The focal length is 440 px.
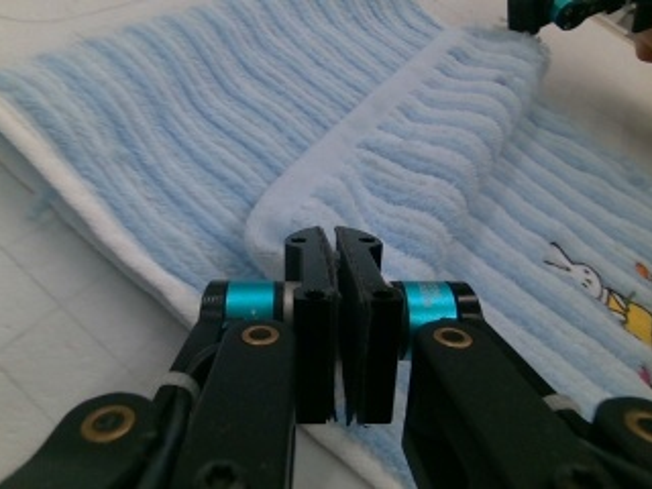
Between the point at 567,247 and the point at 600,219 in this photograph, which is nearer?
the point at 567,247

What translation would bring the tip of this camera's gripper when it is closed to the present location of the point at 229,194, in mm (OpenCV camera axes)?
(-32, -24, 34)

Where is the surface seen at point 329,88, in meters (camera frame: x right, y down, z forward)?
(0.001, -0.073, 0.209)

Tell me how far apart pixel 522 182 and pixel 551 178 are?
0.02 metres

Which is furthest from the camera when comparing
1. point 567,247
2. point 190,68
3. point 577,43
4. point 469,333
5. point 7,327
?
point 577,43

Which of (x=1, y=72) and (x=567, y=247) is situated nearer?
(x=1, y=72)

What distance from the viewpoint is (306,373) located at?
8.1 cm

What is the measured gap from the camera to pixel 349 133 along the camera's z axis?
19.2 centimetres

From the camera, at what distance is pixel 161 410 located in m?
0.06

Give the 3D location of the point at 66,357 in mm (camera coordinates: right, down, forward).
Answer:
(-66, 29, 106)

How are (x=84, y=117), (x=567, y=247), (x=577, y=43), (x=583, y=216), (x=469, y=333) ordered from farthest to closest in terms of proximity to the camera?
1. (x=577, y=43)
2. (x=583, y=216)
3. (x=567, y=247)
4. (x=84, y=117)
5. (x=469, y=333)

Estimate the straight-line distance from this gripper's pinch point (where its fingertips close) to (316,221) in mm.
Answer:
37

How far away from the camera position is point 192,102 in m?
0.17

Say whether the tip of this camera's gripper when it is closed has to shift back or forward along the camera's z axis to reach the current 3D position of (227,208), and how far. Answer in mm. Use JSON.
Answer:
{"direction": "forward", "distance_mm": 28}

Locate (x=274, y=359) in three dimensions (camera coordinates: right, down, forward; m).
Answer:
(-0.008, 0.017, 0.064)

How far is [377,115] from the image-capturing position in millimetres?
206

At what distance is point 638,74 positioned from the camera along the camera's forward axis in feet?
1.36

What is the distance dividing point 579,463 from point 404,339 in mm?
36

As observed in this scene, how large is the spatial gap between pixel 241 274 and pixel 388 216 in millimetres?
67

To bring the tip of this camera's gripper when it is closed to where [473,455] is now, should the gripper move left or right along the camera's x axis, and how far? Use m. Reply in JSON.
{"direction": "right", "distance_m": 0.019}

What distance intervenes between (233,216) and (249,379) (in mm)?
87

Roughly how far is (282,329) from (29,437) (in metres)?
0.07

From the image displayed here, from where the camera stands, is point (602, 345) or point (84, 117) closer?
point (84, 117)

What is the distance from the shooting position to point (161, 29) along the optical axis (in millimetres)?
172

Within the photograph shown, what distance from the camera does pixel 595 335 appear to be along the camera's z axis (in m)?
0.18

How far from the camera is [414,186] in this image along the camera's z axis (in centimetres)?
18.0

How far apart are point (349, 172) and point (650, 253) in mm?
168
